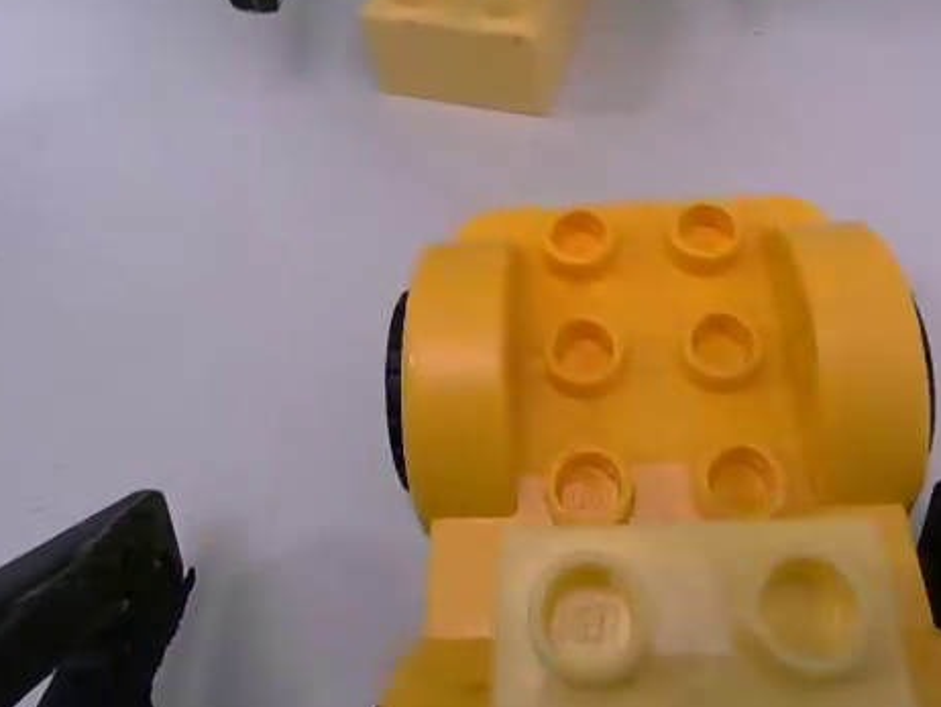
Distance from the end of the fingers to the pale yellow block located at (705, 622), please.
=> Approx. 3.5 centimeters.
